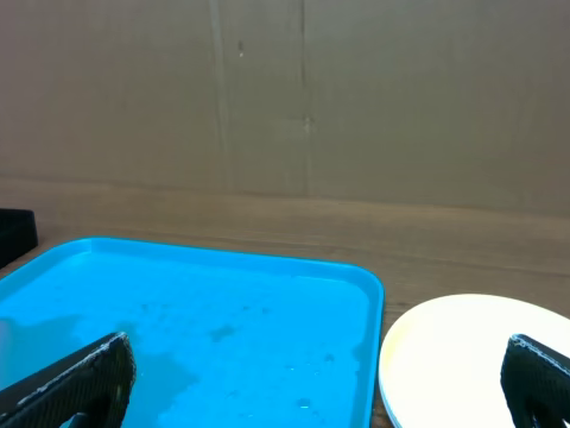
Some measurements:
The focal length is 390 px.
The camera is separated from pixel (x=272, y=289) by 42.4 centimetres.
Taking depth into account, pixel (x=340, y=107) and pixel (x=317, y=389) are 41.8 centimetres apart.
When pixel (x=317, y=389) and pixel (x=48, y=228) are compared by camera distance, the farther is pixel (x=48, y=228).
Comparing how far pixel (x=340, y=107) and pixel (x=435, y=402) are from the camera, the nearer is pixel (x=435, y=402).
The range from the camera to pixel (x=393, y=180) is 60.5 centimetres.
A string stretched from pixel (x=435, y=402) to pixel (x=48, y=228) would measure 57.3 centimetres.
